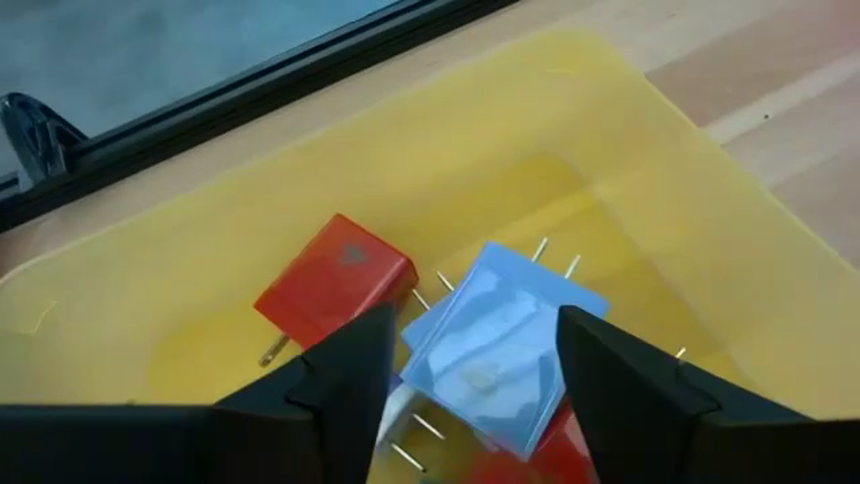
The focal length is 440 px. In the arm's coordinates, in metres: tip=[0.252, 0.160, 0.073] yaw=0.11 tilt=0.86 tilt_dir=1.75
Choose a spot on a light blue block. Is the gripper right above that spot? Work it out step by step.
Light blue block: at (487, 342)
Spot straight below the gripper: (474, 353)
Error right in the image ~ 0.003 m
Error up in the image ~ 0.003 m
Image right, in the arm's axes = (cos(yaw), sin(yaw)) = (cos(0.11), sin(0.11)) = (0.994, 0.110)
Image up, in the arm's axes = (-sin(yaw), cos(yaw)) = (-0.110, 0.994)
Move = error right * image right + error up * image up = 0.003 * (0.994, 0.110) + 0.003 * (-0.110, 0.994) = (0.003, 0.003) m
Goal = tip + move = (0.252, 0.160) + (0.003, 0.003) = (0.255, 0.163) m
Distance to move = sqrt(0.003**2 + 0.003**2) = 0.004 m
Lined up (within 0.02 m)? 0.004 < 0.02, so yes
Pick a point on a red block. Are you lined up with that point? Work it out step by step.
Red block: at (336, 280)
Spot straight below the gripper: (474, 353)
Error right in the image ~ -0.056 m
Error up in the image ~ 0.039 m
Image right, in the arm's axes = (cos(yaw), sin(yaw)) = (cos(0.11), sin(0.11)) = (0.994, 0.110)
Image up, in the arm's axes = (-sin(yaw), cos(yaw)) = (-0.110, 0.994)
Move = error right * image right + error up * image up = -0.056 * (0.994, 0.110) + 0.039 * (-0.110, 0.994) = (-0.060, 0.033) m
Goal = tip + move = (0.252, 0.160) + (-0.060, 0.033) = (0.192, 0.193) m
Distance to move = sqrt((-0.060)**2 + 0.033**2) = 0.068 m
Lined up (within 0.02 m)? 0.068 >= 0.02, so no
